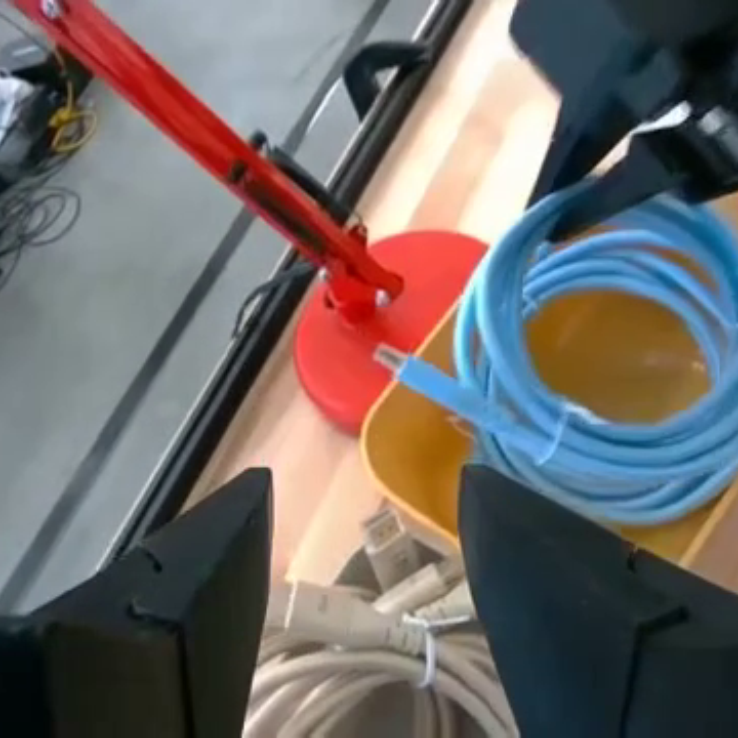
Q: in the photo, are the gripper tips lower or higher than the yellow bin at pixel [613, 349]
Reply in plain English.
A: In the photo, the gripper tips appear lower than the yellow bin at pixel [613, 349].
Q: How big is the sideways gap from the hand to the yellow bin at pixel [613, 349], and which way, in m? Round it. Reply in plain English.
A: The lateral move that lines the hand up with the yellow bin at pixel [613, 349] is 0.16m right.
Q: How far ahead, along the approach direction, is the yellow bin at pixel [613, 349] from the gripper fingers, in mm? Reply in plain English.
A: The along-axis distance from the fingertips to the yellow bin at pixel [613, 349] works out to 250mm.
